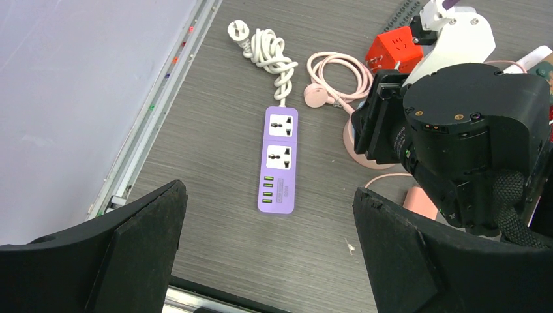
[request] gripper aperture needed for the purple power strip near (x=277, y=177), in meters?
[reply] 0.048m
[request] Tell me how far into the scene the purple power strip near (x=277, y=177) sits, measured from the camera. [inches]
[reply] 15.3in
